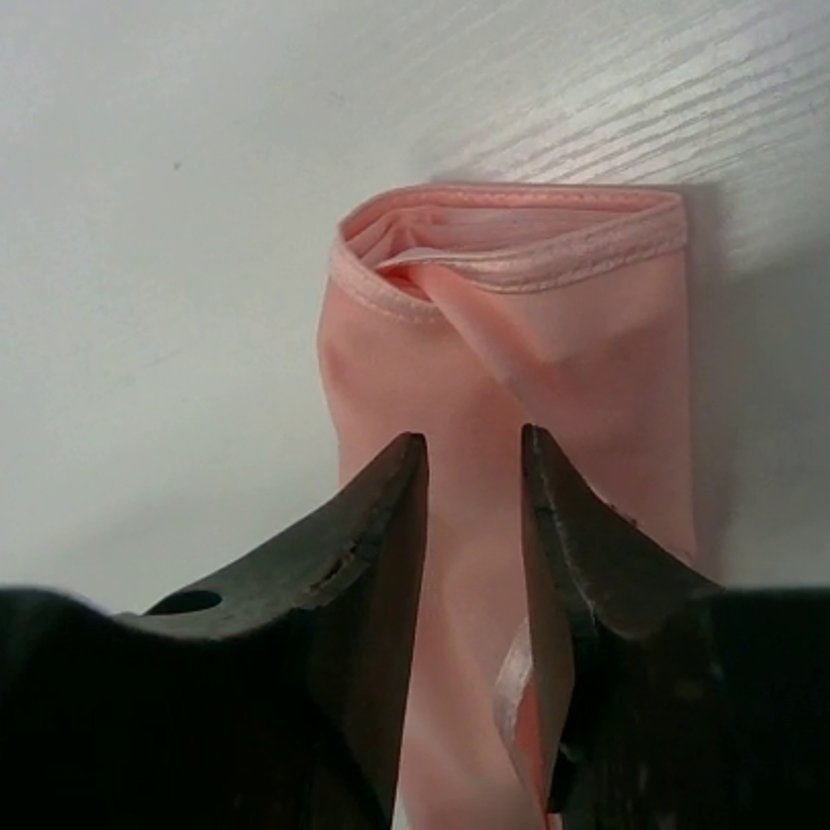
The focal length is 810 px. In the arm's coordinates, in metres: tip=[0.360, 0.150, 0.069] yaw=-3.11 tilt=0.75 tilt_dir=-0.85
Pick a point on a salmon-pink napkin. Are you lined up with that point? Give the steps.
Salmon-pink napkin: pixel (489, 309)
Going straight down, the gripper lands at: (532, 407)
Error right in the image ≈ -0.009 m
Error up in the image ≈ 0.019 m
Image right, in the arm's axes = (cos(yaw), sin(yaw)) = (cos(-3.11), sin(-3.11)) = (-1.000, -0.032)
Image up, in the arm's axes = (-sin(yaw), cos(yaw)) = (0.032, -1.000)
Move = error right · image right + error up · image up = -0.009 · (-1.000, -0.032) + 0.019 · (0.032, -1.000) = (0.010, -0.019) m
New position = tip + move = (0.360, 0.150) + (0.010, -0.019) = (0.370, 0.131) m
Distance to move = √(0.010² + (-0.019)²) = 0.021 m
Lined up (within 0.02 m)? 0.021 ≥ 0.02, so no
